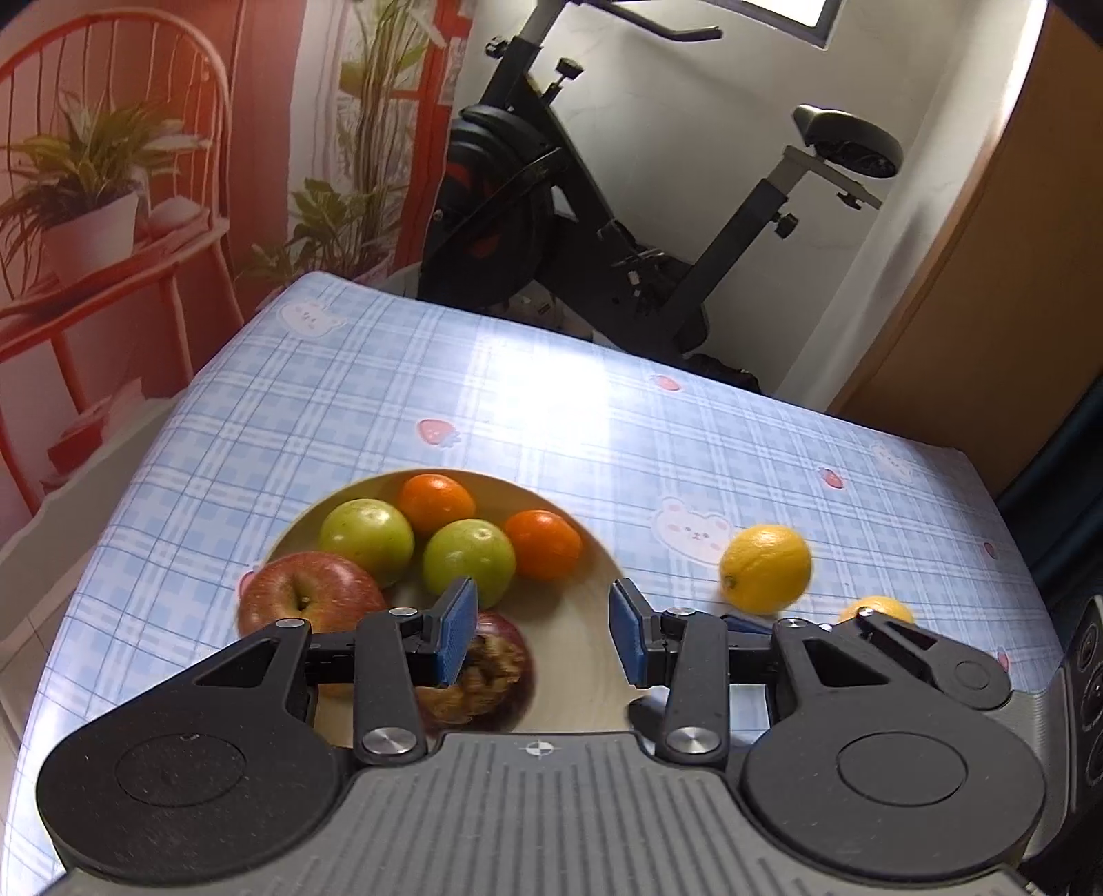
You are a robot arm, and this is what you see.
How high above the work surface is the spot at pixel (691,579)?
Its height is 0 millimetres.
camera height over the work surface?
The camera is at 241 millimetres.
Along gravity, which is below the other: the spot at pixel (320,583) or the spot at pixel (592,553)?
The spot at pixel (592,553) is lower.
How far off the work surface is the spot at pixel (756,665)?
Its height is 161 millimetres.
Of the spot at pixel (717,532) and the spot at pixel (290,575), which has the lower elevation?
It's the spot at pixel (717,532).
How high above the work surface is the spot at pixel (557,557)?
Its height is 24 millimetres.
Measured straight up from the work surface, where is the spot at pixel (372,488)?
Its height is 23 millimetres.
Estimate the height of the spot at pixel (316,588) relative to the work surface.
It's 58 millimetres up.
